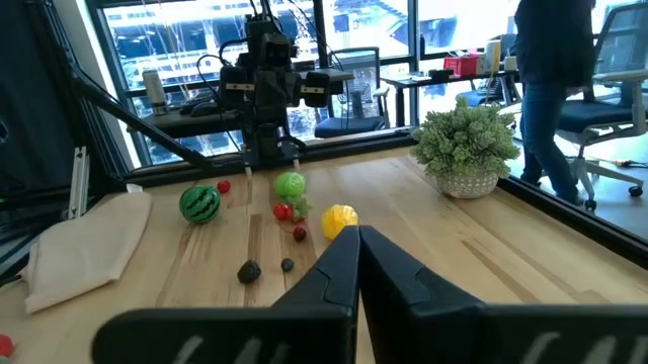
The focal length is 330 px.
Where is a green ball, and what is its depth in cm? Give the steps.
Pixel: (200, 197)
Edge pixels: (199, 186), (199, 223)
Size in pixels = 223 - 186 = 37 px
Actual size ≈ 5.9 cm
Distance from the camera = focal length · actual size / size in pixels = 330 · 5.9 / 37 = 52.6 cm
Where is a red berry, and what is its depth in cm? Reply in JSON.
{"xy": [300, 232], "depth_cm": 44.5}
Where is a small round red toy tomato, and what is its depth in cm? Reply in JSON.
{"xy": [5, 340], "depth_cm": 30.6}
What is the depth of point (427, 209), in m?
0.490
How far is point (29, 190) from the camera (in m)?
0.744
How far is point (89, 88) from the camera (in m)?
0.654
